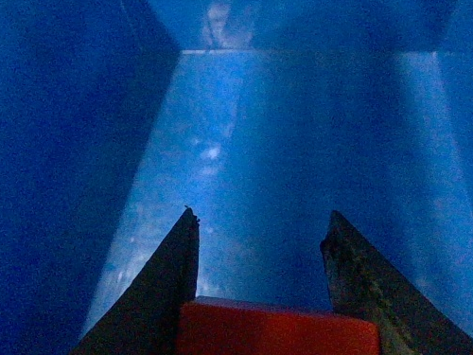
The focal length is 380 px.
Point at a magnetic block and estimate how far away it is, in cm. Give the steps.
Position in the image: (279, 328)
Opposite edges: (180, 327), (376, 327)
Size in pixels = 376 - 180 = 196 px
Real size: about 3.5 cm
Depth = focal length * real size / size in pixels = 380 * 3.5 / 196 = 6.8 cm
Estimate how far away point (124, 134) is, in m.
0.37
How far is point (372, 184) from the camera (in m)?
0.30
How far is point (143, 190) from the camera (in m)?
0.33
